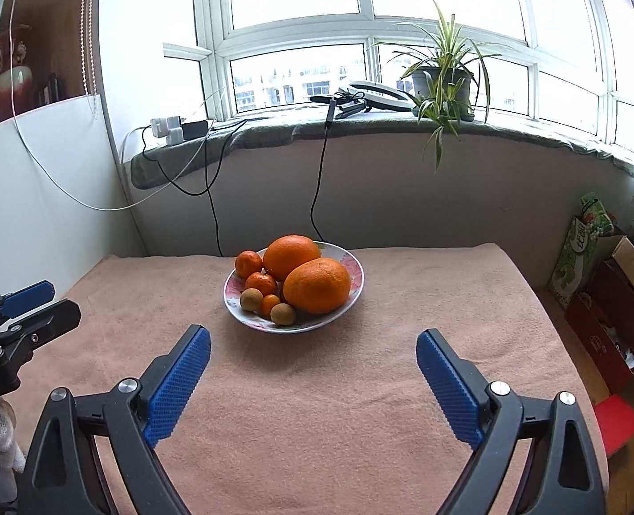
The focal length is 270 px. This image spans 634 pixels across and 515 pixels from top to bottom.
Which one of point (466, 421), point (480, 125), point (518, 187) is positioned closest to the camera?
point (466, 421)

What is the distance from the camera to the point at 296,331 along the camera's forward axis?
26.8 centimetres

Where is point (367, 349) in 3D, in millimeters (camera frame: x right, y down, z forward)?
(53, 97, 277)

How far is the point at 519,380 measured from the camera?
201 mm

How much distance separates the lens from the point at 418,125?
1.466ft

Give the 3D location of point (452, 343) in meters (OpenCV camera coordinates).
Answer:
(0.147, 0.094, 0.263)

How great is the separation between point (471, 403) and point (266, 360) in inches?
9.63

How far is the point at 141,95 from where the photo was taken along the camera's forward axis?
560 millimetres

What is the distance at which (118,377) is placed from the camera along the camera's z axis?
248 millimetres

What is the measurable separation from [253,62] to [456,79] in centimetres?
103.5

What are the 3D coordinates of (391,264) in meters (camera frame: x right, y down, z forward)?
(0.110, 0.011, 0.397)

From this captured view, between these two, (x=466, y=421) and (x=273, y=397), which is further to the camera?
(x=273, y=397)

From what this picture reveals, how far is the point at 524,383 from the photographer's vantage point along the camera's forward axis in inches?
7.73

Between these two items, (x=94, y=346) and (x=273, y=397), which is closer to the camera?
(x=273, y=397)

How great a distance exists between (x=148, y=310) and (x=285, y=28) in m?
1.21

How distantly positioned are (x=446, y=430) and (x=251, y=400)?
0.596 feet

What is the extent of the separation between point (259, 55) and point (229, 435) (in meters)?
1.37

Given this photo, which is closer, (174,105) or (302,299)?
(302,299)

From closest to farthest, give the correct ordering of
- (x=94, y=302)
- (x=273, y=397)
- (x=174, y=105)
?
(x=273, y=397), (x=94, y=302), (x=174, y=105)

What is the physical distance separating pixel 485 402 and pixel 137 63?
0.92 m

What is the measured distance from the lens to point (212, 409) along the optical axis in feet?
0.73

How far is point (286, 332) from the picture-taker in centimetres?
26.8

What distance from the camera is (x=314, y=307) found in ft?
0.92
